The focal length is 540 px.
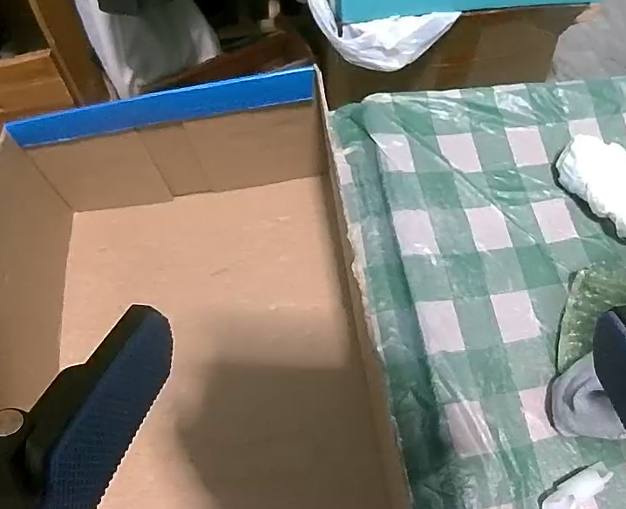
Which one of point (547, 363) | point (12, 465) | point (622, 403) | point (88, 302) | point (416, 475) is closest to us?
point (12, 465)

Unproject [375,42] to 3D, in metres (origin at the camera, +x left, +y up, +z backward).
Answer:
(-0.067, 0.234, -0.555)

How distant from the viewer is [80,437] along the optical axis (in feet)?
0.257

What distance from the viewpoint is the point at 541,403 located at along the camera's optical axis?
315mm

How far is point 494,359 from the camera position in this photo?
32.8 cm

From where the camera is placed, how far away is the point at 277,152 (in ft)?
1.219

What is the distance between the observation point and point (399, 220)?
1.205 ft

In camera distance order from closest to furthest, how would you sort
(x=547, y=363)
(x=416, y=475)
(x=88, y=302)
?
(x=416, y=475) < (x=547, y=363) < (x=88, y=302)

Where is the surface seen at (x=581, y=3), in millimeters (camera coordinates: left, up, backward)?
(-339, 312, -561)

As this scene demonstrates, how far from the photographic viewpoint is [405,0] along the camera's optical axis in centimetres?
53.7

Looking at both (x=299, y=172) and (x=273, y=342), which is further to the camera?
(x=299, y=172)

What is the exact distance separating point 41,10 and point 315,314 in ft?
2.128

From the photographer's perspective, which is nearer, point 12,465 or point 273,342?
point 12,465

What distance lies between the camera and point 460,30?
23.33 inches

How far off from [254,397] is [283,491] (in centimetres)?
6.3

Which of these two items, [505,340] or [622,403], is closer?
[622,403]

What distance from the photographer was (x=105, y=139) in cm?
34.0

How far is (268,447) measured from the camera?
0.322 m

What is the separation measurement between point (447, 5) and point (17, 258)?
0.507 m

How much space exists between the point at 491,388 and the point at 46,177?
1.141 feet

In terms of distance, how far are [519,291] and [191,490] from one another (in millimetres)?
256

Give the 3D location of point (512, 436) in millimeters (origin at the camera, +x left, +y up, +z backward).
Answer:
(-119, -117, -304)

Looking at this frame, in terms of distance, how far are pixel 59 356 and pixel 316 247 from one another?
209mm
